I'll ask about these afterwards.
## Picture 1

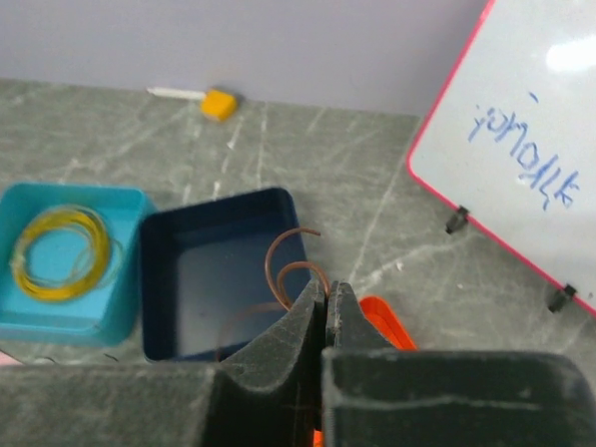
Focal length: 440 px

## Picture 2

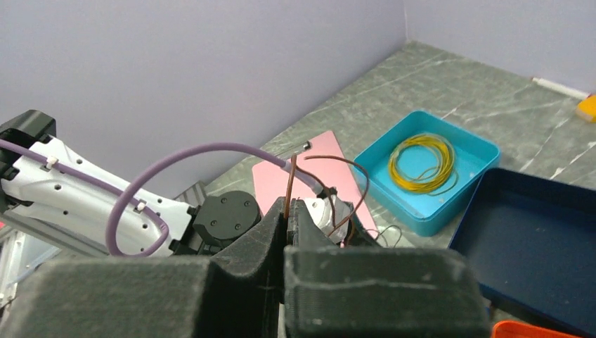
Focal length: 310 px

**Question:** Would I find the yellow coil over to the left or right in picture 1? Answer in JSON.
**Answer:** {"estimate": "left"}

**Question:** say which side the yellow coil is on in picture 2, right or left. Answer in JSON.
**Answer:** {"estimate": "right"}

